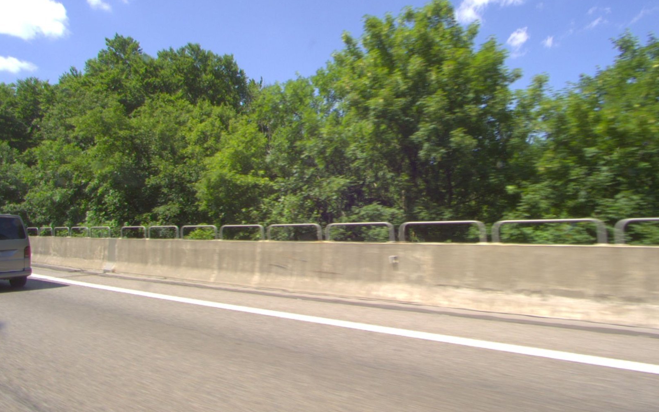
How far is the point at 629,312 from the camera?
5762mm

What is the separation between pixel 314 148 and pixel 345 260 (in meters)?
7.57

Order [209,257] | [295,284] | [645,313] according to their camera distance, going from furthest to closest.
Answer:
[209,257] → [295,284] → [645,313]

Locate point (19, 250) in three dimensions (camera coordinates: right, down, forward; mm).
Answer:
(-7868, 1102, 10616)

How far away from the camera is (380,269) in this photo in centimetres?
835

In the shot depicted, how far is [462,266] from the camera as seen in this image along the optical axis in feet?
24.1

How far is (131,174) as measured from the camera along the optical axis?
25352 mm

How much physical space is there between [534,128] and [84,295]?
12.7 metres

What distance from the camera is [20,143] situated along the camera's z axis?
48178 mm

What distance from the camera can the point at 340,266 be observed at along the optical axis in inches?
352

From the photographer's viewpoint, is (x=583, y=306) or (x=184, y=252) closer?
(x=583, y=306)

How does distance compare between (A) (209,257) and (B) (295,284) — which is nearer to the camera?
(B) (295,284)

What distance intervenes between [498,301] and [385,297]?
2.19 m

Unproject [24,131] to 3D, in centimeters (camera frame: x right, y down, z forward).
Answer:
(-3547, -829, 4928)

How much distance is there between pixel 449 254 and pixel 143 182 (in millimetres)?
24092

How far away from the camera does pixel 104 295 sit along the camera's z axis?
31.5 ft

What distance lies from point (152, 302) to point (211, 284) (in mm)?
2533

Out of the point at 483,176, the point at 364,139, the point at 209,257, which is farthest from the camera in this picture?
the point at 364,139

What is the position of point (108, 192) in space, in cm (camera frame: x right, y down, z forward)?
(-1473, -87, 2777)

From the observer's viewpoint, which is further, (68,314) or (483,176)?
(483,176)

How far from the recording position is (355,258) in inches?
344

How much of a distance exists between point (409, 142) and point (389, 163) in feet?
12.0

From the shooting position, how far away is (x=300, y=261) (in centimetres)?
960
